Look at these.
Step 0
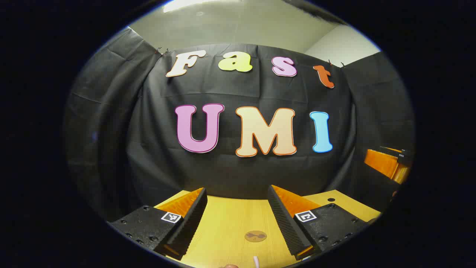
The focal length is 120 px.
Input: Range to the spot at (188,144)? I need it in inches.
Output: Roughly 24.9 inches
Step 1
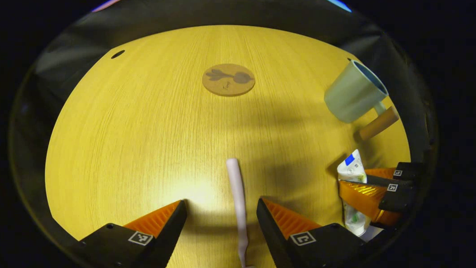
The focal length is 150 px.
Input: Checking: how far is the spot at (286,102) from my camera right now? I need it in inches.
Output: Roughly 8.4 inches
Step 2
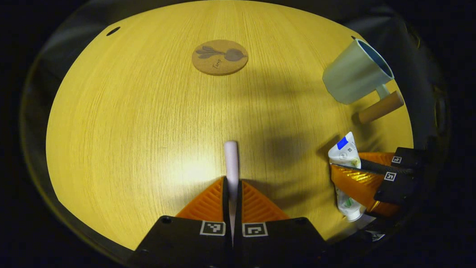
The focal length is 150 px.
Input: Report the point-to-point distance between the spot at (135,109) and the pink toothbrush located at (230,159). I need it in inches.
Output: Roughly 5.8 inches
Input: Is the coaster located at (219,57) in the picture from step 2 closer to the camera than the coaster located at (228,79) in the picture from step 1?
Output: Yes
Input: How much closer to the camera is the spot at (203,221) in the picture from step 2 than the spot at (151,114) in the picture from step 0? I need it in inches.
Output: 21.9 inches
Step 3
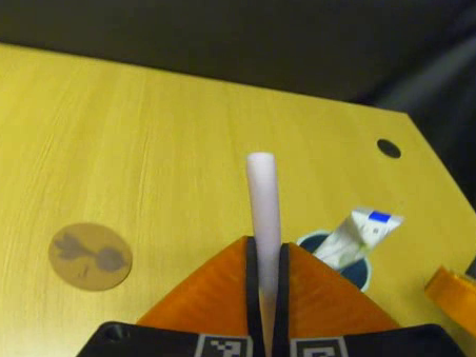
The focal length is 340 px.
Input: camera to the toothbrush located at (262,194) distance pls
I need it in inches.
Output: Roughly 5.8 inches
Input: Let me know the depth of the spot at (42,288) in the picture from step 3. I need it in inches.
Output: Roughly 10.8 inches
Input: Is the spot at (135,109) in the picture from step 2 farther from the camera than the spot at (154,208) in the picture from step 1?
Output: Yes
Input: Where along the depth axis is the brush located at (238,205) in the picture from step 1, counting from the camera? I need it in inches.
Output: Roughly 5.4 inches
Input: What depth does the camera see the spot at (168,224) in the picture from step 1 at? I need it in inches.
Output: Roughly 3.2 inches
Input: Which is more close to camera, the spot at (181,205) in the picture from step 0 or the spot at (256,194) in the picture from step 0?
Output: The spot at (181,205) in the picture from step 0
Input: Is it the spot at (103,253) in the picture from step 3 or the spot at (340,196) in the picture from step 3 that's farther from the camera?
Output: The spot at (340,196) in the picture from step 3
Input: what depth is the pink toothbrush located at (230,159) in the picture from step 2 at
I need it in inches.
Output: Roughly 6.0 inches
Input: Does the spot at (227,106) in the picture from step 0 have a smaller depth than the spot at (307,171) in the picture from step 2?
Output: No
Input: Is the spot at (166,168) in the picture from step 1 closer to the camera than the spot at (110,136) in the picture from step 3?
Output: Yes
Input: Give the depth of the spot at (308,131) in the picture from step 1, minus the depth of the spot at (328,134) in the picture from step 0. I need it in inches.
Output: -16.3 inches
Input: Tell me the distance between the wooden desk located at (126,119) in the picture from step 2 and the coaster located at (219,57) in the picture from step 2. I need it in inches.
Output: Roughly 6.7 inches
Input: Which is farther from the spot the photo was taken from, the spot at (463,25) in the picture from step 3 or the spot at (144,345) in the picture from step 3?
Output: The spot at (463,25) in the picture from step 3
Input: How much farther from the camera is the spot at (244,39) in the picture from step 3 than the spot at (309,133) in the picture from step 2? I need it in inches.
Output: 13.4 inches
